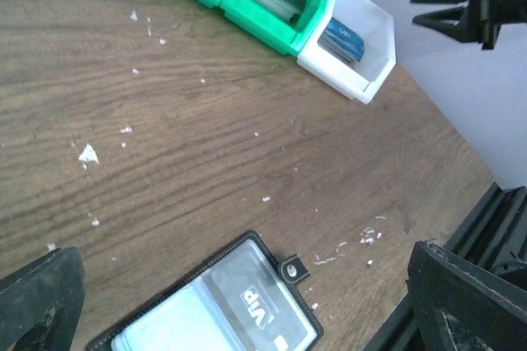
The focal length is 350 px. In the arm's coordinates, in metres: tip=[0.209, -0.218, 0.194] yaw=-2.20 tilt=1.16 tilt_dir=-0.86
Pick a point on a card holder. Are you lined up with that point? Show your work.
Card holder: pixel (239, 301)
Going straight down, the gripper lands: below the picture
Offset right in the picture ≈ 0.084 m
Offset up in the picture ≈ 0.039 m
Picture right, in the arm's axes = (cos(yaw), sin(yaw)) = (cos(-2.20), sin(-2.20)) = (-0.589, -0.808)
Picture up, in the arm's axes = (-sin(yaw), cos(yaw)) = (0.808, -0.589)
Move = offset right × picture right + offset up × picture up = 0.084 × (-0.589, -0.808) + 0.039 × (0.808, -0.589) = (-0.018, -0.091) m
New position = tip + move = (0.209, -0.218) + (-0.018, -0.091) = (0.191, -0.309) m
Distance to move = √((-0.018)² + (-0.091)²) = 0.093 m
Lined up (within 0.02 m)? 0.093 ≥ 0.02, so no
